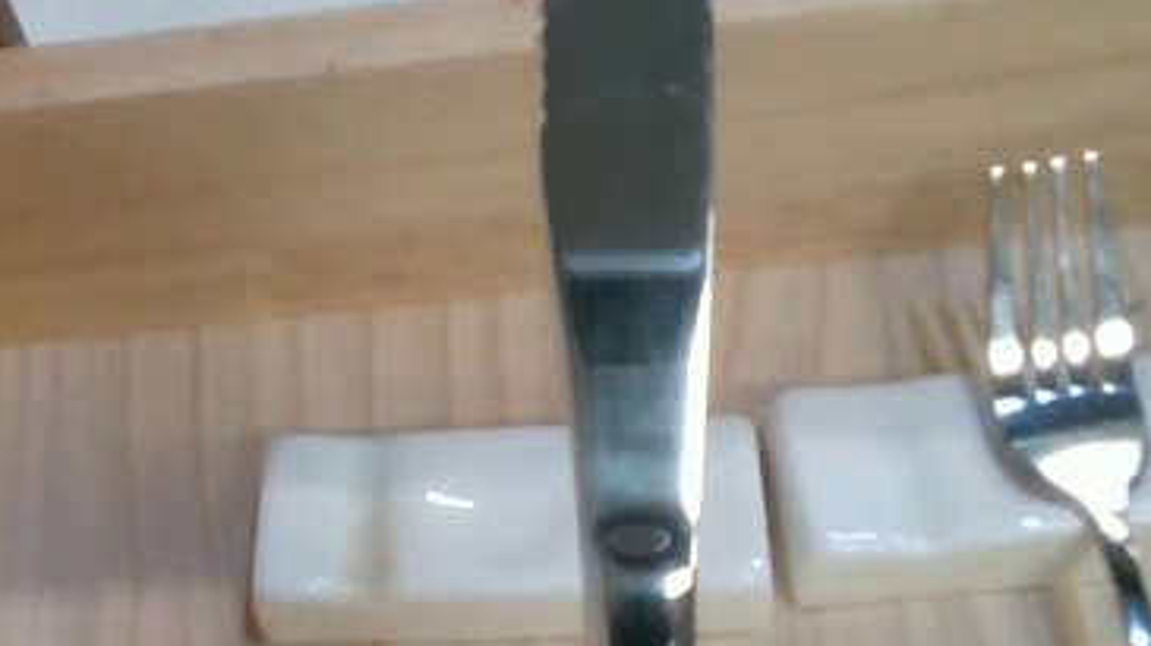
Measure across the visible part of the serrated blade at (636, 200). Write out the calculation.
True span ≈ 1.1 cm
Endpoints: (547, 200), (711, 200)
Span in the image = 711 − 547 = 164 px
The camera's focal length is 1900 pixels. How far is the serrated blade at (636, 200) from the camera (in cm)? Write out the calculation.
Depth = focal length × true span / span in the image = 1900 × 1.1 / 164 = 12.7 cm
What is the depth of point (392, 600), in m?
0.388
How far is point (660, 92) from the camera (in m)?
0.132
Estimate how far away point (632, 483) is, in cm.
15.4
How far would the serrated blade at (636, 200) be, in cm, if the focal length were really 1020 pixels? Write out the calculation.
Depth = focal length × true span / span in the image = 1020 × 1.1 / 164 = 6.8 cm
